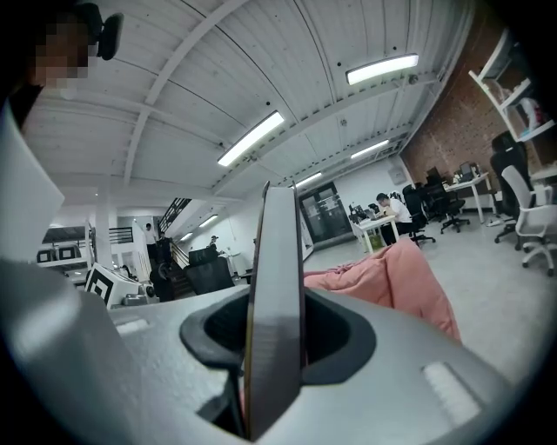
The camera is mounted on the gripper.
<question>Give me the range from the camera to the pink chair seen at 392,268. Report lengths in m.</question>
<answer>0.395 m</answer>
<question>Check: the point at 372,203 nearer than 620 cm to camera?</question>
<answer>yes</answer>
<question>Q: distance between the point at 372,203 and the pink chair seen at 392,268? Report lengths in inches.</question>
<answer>205.8 in</answer>
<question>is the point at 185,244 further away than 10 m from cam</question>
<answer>no</answer>
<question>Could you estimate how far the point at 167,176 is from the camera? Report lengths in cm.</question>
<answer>218.8 cm</answer>
